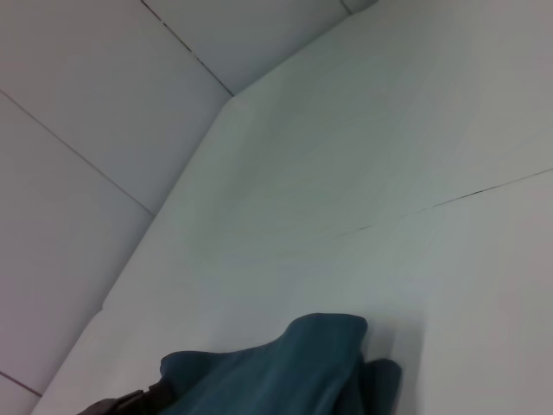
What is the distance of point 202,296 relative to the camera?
0.655 m

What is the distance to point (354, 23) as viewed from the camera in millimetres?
944

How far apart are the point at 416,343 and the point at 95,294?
2.394ft

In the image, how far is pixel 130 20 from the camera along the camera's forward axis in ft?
3.608

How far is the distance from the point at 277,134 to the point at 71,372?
49.2 cm

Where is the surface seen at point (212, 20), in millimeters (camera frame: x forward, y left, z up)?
(1098, 143, 394)

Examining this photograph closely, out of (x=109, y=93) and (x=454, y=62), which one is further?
(x=109, y=93)

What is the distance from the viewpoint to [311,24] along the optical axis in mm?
1025

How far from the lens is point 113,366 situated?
28.23 inches

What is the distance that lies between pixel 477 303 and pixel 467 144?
17.5 cm

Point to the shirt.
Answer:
[285,362]

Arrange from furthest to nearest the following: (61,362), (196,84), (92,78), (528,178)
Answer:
(196,84) → (92,78) → (61,362) → (528,178)

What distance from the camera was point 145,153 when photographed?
1.077 metres

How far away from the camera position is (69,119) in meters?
0.980

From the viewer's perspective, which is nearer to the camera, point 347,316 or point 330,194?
point 347,316

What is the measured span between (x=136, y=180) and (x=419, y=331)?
2.618 feet

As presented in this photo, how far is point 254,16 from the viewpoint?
1.058m

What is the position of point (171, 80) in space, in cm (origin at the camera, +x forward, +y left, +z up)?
(114.6, 23.9, 28.0)
